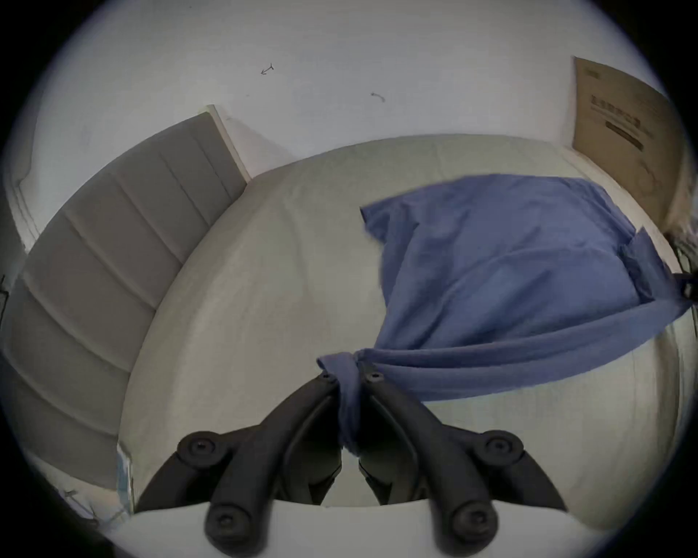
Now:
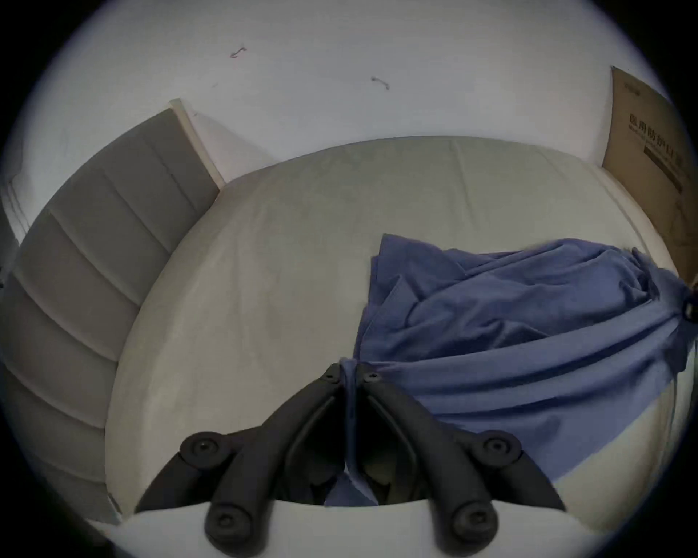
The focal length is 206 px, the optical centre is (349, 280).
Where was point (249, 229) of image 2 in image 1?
[290, 195]
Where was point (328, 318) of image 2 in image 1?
[358, 218]
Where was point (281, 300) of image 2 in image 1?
[327, 217]
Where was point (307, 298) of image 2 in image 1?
[343, 214]
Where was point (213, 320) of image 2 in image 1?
[273, 238]
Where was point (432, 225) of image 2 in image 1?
[415, 178]
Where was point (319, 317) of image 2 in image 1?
[353, 219]
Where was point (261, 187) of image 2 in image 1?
[290, 175]
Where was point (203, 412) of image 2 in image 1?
[267, 285]
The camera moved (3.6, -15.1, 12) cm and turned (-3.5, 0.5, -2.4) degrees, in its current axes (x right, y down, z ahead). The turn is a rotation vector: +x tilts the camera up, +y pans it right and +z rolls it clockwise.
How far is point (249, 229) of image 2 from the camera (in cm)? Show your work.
In image 1: (290, 195)
Lens distortion: too large to triangulate
Depth: about 32.9 cm
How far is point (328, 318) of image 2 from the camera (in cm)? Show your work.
In image 1: (358, 218)
Lens distortion: small
Corrected for the turn = (358, 218) rotated by (3.5, -0.5, 2.4) degrees = (359, 204)
Shift in y = 204 - 318 = -114 px
Pixels from centre = 204 - 280 = -76 px
Depth = (focal length * move down - pixels from centre * move ahead) / shift = (206 * (-15.1) - (-76) * 12) / (-114) = (-3110.6 - (-912)) / (-114) = -2198.6 / (-114) = 19.3 cm
